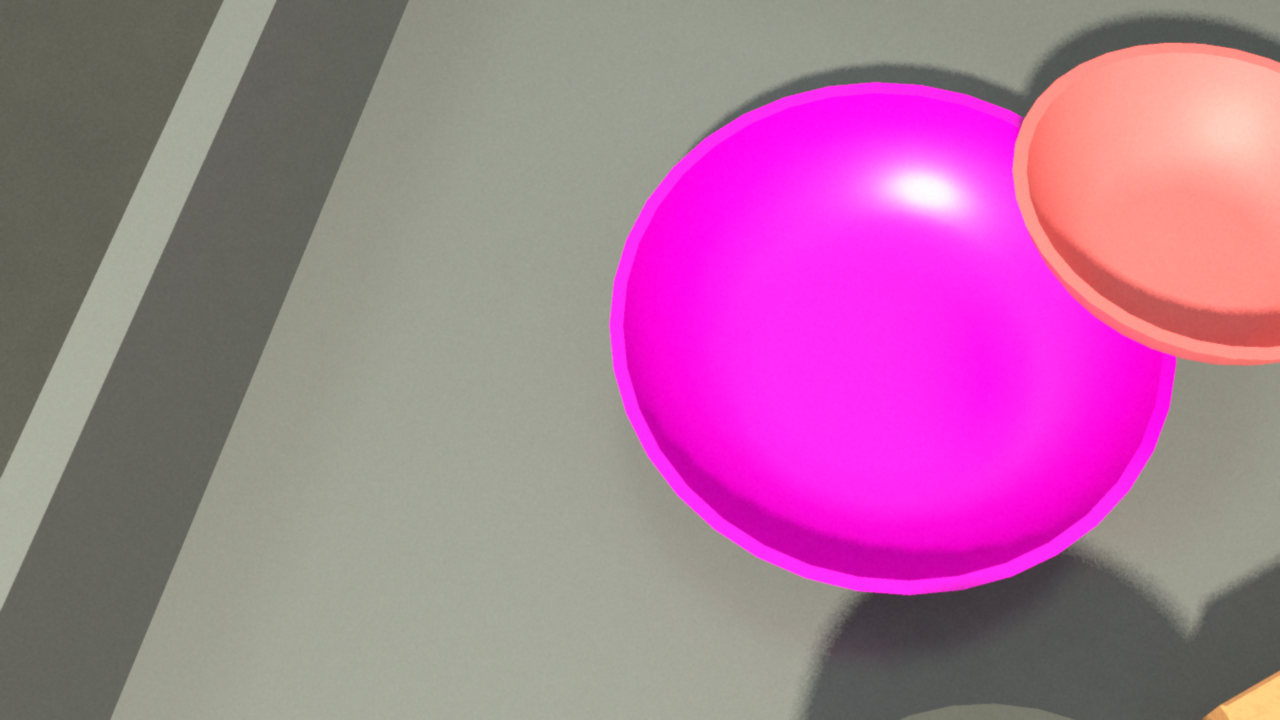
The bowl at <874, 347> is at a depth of 405 mm.
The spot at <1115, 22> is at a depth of 445 mm.
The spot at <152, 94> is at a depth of 446 mm.
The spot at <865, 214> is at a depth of 417 mm.
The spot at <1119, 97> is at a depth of 387 mm.
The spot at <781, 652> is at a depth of 380 mm.
